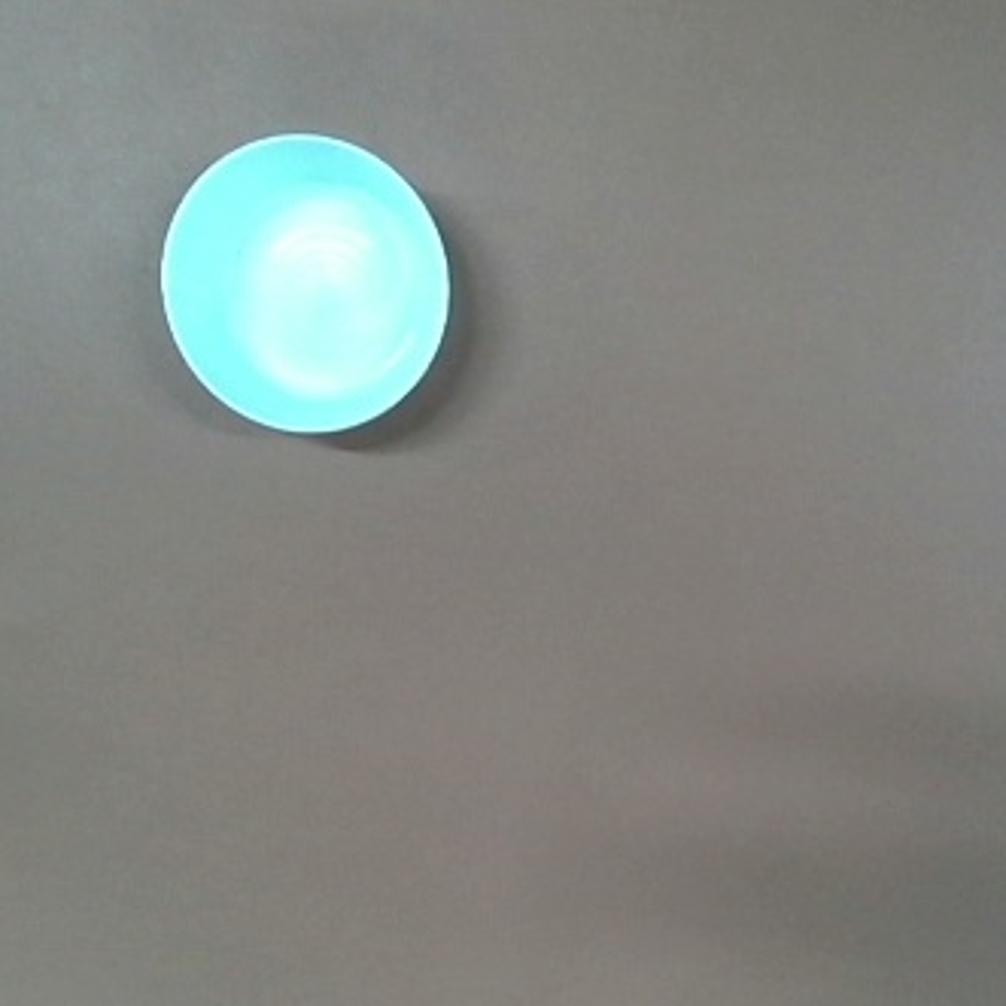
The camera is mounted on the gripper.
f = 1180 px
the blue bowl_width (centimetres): 12.0
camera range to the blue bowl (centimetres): 52.6
